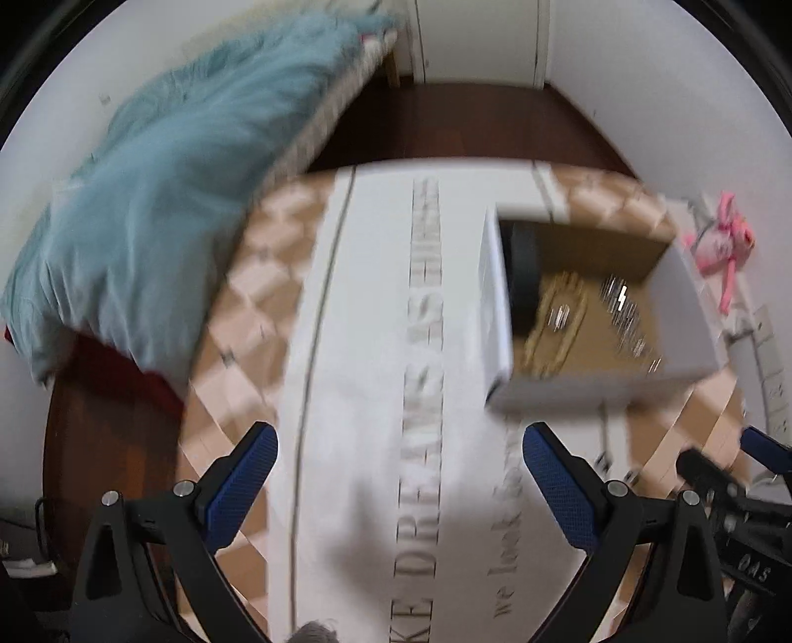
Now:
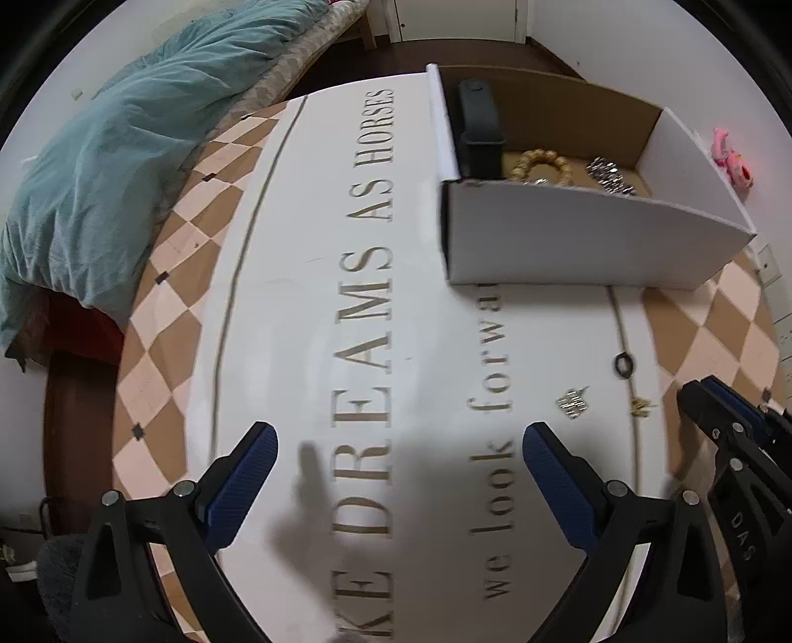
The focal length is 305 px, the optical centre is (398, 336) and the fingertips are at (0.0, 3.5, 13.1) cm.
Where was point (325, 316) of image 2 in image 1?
[391, 421]
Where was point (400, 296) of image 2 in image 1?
[450, 412]
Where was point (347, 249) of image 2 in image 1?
[408, 363]
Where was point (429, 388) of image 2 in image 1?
[468, 481]
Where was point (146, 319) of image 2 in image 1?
[213, 394]
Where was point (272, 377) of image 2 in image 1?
[348, 466]
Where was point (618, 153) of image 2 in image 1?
[628, 273]
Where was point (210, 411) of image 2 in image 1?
[292, 490]
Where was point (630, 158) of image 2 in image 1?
[639, 273]
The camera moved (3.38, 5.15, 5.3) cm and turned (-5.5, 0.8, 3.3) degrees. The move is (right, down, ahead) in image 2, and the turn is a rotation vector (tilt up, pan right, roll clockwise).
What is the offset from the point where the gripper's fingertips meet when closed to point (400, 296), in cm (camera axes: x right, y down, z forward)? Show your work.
Same point in image 1: (450, 412)
Lens distortion: small
Without the rotation = (450, 412) rotated by (5.5, -0.8, -3.3) degrees = (448, 379)
Parallax in y = 379 - 296 = 83 px
Pixels from centre = 379 - 336 = 43 px
Depth = (focal length * move down - pixels from centre * move ahead) / parallax = (305 * 5.15 - 43 * 5.3) / 83 = (1570.75 - 227.9) / 83 = 1342.85 / 83 = 16.2 cm
Right of the camera = (x - centre x) * depth / focal length = (400 - 398) * 16.2 / 305 = 0.1 cm
Down from the camera = (y - centre y) * depth / focal length = (296 - 336) * 16.2 / 305 = -2.1 cm
From the fingertips = (right, down, depth) - fingertips = (0.1, -2.1, 16.2) - (0.0, 3.5, 13.1) = (0.1, -5.6, 3.1) cm
Would closing now pinch that exact spot? no
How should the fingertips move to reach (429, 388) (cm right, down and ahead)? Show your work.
Same point in image 1: (468, 481)
Lens distortion: too large to triangulate
Depth by eye ≈ 13.7 cm
Right of the camera = (x - centre x) * depth / focal length = (429 - 398) * 13.7 / 305 = 1.4 cm
Down from the camera = (y - centre y) * depth / focal length = (388 - 336) * 13.7 / 305 = 2.3 cm
From the fingertips = (right, down, depth) - fingertips = (1.4, 2.3, 13.7) - (0.0, 3.5, 13.1) = (1.4, -1.2, 0.6) cm
Would closing now pinch that exact spot? maybe
